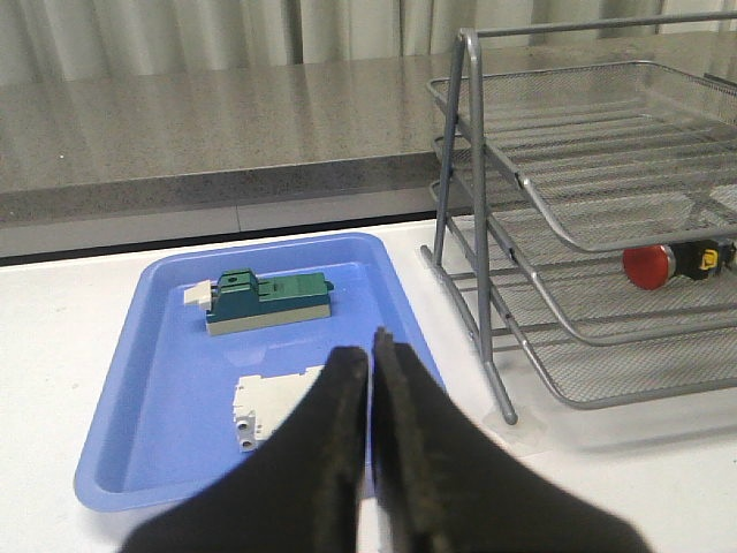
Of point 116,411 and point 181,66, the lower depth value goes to point 116,411.
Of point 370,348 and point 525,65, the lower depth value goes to point 370,348.
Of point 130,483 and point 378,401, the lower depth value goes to point 378,401.
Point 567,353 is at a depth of 19.0 inches.
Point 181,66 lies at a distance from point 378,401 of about 49.3 inches.
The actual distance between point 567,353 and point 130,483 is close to 13.9 inches.
